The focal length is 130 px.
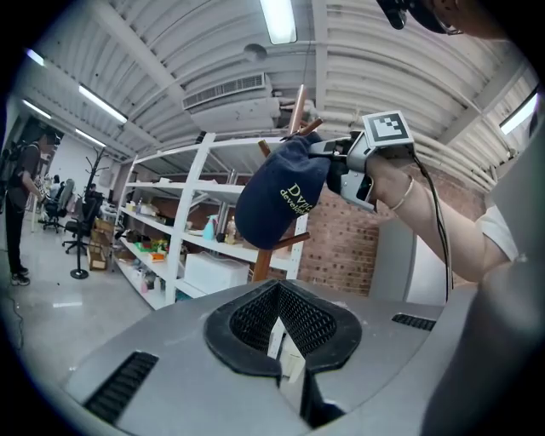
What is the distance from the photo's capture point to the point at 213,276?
82.9 cm

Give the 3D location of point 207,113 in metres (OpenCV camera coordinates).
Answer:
(-0.929, -1.416, 1.368)

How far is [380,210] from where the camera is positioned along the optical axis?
4.024 feet

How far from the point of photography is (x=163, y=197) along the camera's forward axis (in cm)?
193.0

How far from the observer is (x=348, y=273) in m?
1.184

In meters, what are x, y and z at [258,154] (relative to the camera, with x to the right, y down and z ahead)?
(-0.152, -0.566, 1.100)

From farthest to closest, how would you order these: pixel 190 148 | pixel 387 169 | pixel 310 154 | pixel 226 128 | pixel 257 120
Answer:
pixel 226 128 > pixel 257 120 > pixel 190 148 > pixel 310 154 > pixel 387 169

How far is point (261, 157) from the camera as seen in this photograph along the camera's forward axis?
114.7 centimetres

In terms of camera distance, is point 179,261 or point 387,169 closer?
point 387,169

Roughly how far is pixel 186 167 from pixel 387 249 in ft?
8.442

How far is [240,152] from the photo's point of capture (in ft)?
3.636

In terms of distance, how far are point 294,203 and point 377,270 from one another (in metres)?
1.346

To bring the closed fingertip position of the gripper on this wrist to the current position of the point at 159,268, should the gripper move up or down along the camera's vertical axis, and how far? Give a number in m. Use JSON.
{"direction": "down", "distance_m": 0.456}

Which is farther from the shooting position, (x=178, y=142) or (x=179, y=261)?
(x=178, y=142)

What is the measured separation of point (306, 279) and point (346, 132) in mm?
1719

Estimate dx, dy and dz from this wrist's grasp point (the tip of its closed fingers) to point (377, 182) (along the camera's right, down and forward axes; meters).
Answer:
(0.149, -0.105, 0.053)

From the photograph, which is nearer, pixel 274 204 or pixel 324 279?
pixel 274 204

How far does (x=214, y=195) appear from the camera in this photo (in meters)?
1.148

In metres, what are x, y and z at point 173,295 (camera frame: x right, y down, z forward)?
(-0.891, 0.696, 0.847)

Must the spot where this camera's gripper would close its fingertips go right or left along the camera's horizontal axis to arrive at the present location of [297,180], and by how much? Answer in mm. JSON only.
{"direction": "right", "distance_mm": 26}

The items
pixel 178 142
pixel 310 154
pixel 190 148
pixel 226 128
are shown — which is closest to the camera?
pixel 310 154

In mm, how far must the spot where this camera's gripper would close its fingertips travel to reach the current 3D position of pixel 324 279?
1365

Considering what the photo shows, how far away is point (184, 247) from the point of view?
1.397 m

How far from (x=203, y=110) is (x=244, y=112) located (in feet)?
2.028

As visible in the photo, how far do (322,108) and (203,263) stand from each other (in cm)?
213.7

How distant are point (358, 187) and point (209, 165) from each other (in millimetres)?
1760

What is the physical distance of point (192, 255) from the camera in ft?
2.973
